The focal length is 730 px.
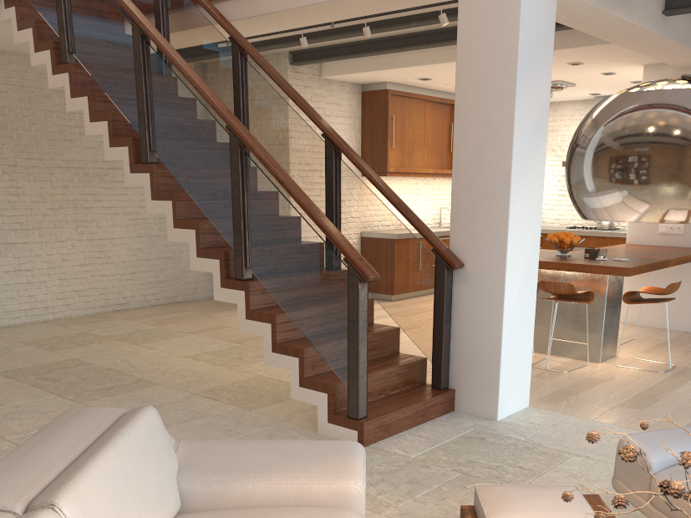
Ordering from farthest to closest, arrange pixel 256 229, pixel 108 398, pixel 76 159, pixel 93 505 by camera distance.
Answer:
pixel 76 159
pixel 108 398
pixel 256 229
pixel 93 505

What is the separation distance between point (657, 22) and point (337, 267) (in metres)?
3.66

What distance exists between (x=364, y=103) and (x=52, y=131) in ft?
12.7

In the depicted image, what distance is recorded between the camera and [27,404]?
5212 mm

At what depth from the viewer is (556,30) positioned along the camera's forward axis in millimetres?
6950

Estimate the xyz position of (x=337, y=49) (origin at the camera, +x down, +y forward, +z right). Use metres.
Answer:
(-2.29, 8.65, -0.09)

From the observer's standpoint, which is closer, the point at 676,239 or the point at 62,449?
the point at 62,449

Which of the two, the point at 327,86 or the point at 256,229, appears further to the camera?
the point at 327,86

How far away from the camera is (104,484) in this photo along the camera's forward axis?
207 centimetres

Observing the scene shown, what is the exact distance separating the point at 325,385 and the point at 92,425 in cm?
215

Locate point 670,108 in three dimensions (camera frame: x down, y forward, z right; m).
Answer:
(-0.22, 1.10, 0.48)

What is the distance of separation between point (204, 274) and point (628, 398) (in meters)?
6.39

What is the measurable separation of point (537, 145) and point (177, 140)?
8.06 ft

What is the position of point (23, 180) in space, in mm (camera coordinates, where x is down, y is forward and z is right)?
(-824, 8339, -3512)

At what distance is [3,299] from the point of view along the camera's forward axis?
8.18 m

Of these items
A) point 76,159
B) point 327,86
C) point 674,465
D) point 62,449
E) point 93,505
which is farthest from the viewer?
point 327,86

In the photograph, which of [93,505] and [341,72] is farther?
[341,72]

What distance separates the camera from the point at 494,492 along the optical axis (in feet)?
8.73

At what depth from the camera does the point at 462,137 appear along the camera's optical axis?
489 cm

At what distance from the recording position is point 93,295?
8976mm

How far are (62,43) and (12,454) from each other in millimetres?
4665

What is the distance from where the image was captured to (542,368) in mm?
6249

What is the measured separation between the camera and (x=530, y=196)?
16.0 feet
